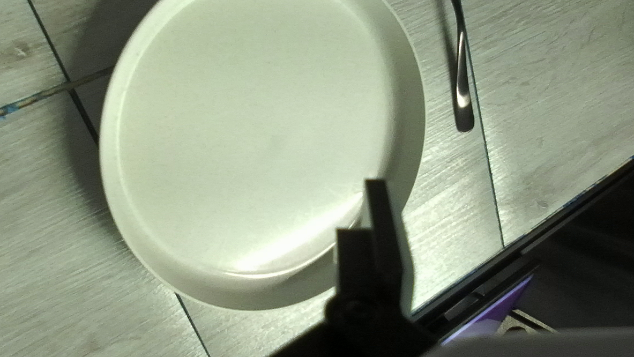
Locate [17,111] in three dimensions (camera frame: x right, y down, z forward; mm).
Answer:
(-173, -38, 338)

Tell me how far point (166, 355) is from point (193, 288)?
61 mm

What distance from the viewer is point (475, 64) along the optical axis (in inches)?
20.20

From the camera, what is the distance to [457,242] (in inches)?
21.80

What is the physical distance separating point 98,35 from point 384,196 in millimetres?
277

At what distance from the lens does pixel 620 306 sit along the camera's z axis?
135.1cm

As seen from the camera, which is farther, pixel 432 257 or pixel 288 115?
pixel 432 257

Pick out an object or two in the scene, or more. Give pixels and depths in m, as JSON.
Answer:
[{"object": "plate", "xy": [262, 120], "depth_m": 0.418}]

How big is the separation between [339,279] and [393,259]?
0.043ft

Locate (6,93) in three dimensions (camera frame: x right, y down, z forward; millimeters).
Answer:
(-177, -48, 333)

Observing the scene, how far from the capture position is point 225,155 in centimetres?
40.9

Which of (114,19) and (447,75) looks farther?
(447,75)

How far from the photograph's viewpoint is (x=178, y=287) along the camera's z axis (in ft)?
1.288

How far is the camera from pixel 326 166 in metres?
0.454

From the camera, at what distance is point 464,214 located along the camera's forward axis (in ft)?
1.805

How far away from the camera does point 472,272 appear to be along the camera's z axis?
1.886 ft

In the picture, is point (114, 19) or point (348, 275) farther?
point (114, 19)

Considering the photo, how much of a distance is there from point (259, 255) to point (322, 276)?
56 mm
